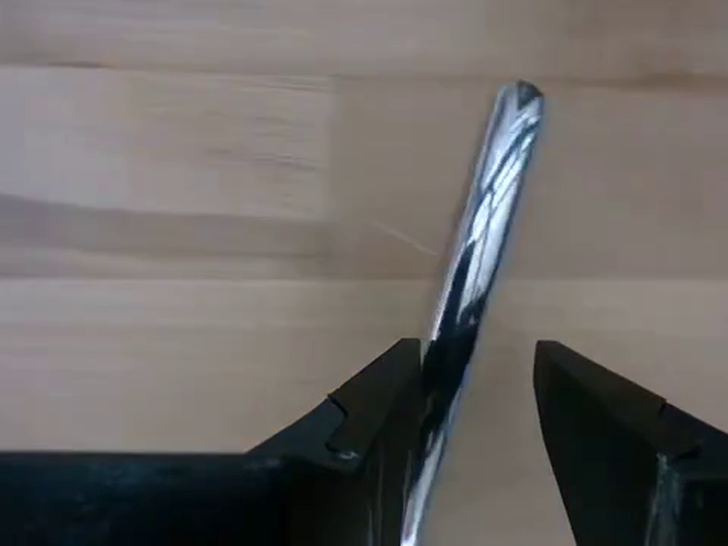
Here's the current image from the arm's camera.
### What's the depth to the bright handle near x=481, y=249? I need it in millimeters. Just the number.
113

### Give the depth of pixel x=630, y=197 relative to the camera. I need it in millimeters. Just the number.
114

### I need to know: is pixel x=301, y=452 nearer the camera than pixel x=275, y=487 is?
No.

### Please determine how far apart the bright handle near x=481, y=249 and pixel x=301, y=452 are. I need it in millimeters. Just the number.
69

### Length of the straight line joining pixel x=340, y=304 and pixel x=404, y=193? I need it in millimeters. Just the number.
30

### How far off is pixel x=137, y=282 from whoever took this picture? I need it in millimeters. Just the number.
116

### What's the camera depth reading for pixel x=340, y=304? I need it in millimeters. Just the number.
115

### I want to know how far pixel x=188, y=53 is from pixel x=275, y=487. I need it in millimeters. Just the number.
108

